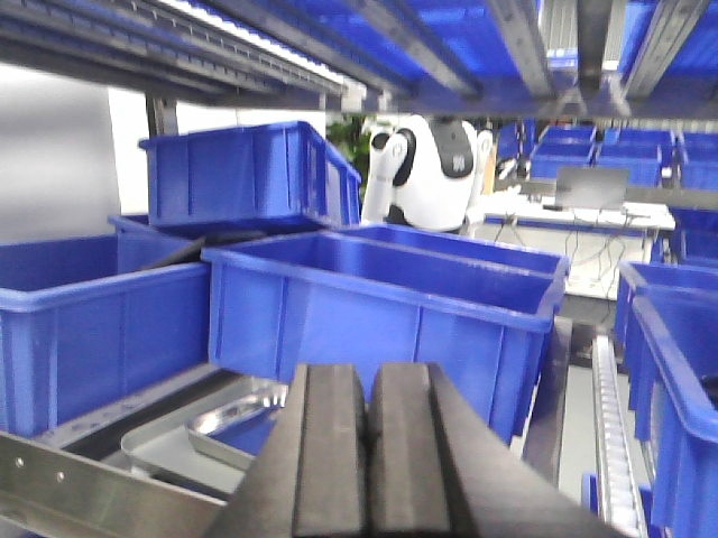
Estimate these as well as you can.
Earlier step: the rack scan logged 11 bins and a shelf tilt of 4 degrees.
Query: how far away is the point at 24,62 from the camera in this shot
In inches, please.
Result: 37
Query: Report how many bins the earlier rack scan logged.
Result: 11 bins
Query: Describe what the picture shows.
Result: A dark two-fingered gripper points toward a metal rack holding blue plastic bins and a metallic tray, with a white and black robot in the background.
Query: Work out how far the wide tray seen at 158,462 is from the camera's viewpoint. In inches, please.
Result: 25
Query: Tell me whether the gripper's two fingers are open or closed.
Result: The two fingers are closed or very nearly closed together.
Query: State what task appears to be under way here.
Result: A gripper seems to be handling or picking from bins and trays on a storage rack.
